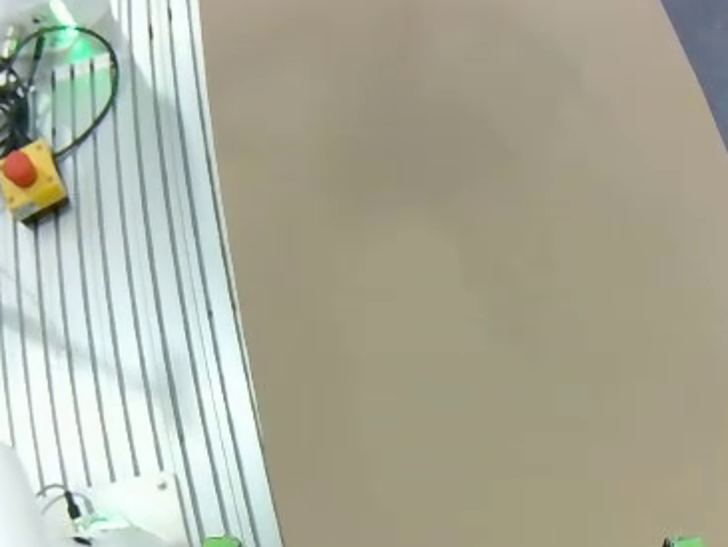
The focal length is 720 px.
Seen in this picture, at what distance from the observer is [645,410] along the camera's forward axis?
69.2 cm

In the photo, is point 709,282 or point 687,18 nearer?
point 709,282

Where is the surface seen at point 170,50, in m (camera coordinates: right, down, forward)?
(-0.280, -0.323, 0.986)

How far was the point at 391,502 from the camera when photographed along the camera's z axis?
651mm

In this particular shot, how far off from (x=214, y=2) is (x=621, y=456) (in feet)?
2.303

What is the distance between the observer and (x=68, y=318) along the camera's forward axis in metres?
0.844

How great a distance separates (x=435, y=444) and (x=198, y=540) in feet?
0.991

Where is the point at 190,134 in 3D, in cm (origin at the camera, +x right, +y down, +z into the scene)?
(-23.2, -18.7, 93.7)

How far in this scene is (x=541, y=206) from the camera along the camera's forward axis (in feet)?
2.509

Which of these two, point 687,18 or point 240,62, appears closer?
point 240,62

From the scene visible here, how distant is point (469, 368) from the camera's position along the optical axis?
69.9 cm

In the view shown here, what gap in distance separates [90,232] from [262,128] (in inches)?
10.94

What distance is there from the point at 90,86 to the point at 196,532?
2.032 feet

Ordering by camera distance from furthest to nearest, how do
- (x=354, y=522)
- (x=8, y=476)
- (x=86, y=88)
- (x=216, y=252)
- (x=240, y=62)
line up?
1. (x=86, y=88)
2. (x=216, y=252)
3. (x=240, y=62)
4. (x=354, y=522)
5. (x=8, y=476)

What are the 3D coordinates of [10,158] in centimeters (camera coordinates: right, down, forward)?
(-42.8, -14.8, 80.2)

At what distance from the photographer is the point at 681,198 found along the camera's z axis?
2.559 feet

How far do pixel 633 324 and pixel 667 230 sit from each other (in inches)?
4.93

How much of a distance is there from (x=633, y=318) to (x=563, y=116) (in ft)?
0.819

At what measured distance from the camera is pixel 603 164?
2.585 feet

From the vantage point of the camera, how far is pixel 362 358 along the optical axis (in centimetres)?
69.9

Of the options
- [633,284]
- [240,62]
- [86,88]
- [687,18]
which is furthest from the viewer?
[687,18]

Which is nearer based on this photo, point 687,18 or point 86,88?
point 86,88

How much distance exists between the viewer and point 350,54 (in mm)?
822
